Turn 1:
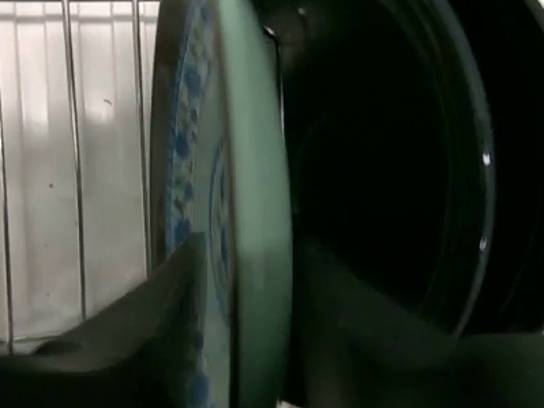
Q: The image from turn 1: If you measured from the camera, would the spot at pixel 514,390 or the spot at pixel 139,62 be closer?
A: spot at pixel 514,390
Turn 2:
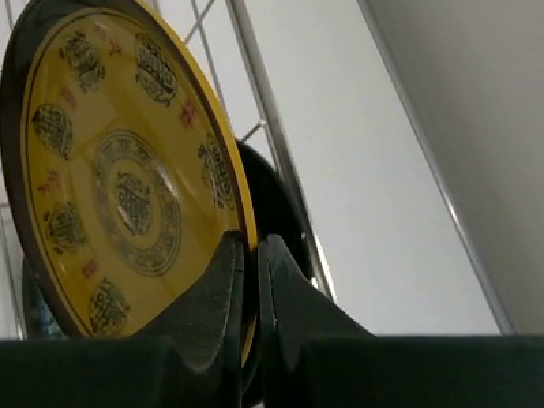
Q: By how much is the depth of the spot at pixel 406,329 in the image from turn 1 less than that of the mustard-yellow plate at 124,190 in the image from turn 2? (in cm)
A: 10.8
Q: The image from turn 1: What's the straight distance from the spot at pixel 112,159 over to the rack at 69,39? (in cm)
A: 5.4
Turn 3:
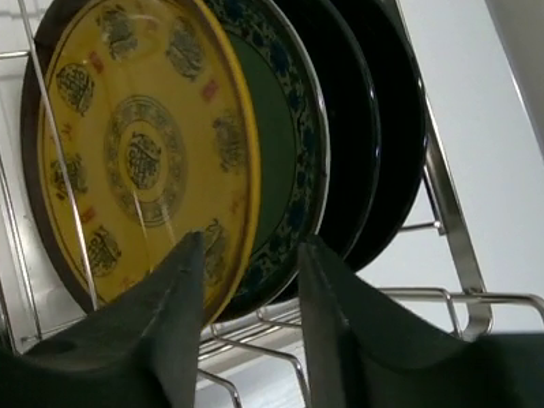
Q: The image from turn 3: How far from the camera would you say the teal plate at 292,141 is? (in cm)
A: 19.8
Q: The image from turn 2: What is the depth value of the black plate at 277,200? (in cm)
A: 25.8
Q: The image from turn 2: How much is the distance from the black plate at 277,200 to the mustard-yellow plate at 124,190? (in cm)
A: 8.6
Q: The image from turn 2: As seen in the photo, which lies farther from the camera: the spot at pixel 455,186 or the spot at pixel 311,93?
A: spot at pixel 455,186
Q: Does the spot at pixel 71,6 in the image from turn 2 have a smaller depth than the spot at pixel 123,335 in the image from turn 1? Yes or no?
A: No
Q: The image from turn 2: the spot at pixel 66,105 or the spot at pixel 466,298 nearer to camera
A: spot at pixel 66,105
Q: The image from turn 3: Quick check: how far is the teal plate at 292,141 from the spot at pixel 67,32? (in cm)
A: 11.7
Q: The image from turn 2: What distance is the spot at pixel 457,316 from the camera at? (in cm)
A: 49.4
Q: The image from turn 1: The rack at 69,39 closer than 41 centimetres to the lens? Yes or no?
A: Yes
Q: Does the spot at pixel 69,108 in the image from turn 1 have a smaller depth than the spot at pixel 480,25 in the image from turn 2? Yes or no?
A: Yes
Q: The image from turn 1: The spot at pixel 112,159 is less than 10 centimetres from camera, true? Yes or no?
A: No
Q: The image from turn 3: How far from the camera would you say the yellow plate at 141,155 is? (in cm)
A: 22.2
